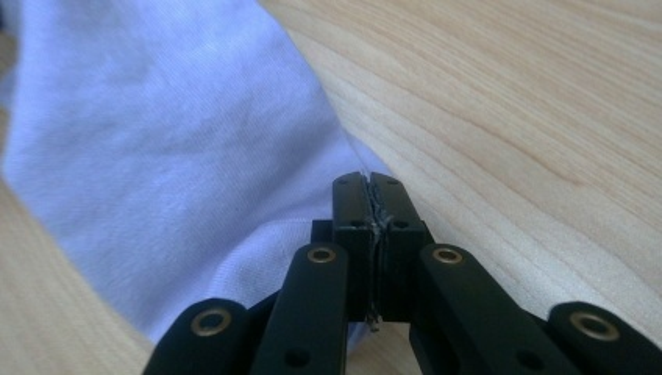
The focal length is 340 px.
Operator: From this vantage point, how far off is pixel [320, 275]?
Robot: 6.5 cm
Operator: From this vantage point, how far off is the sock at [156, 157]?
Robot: 11.5 cm
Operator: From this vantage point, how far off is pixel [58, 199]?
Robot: 11.4 cm
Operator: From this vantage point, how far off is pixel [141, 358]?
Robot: 10.8 cm
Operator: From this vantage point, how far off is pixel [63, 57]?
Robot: 13.8 cm
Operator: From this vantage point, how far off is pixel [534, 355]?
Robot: 4.7 cm
